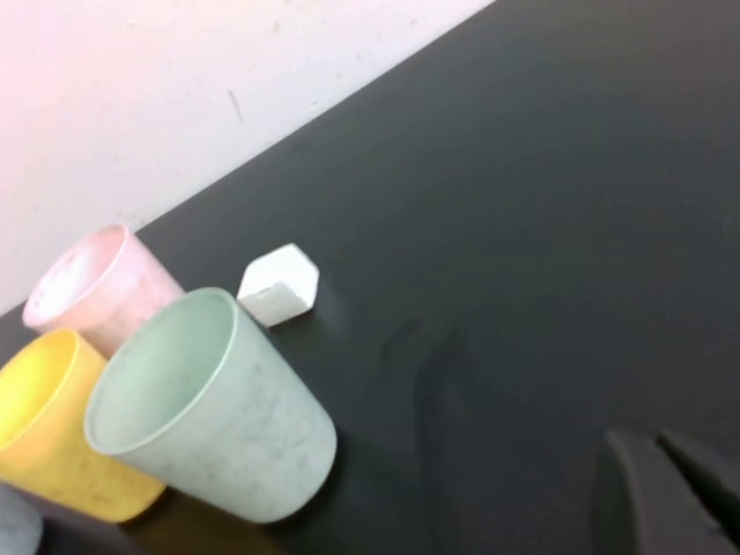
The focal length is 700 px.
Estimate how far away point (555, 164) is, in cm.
35.2
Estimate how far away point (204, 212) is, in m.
0.56
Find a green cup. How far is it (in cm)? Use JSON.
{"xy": [199, 405], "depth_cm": 24.9}
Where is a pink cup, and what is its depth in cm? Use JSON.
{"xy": [106, 283], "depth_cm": 37.8}
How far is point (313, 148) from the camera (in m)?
0.52
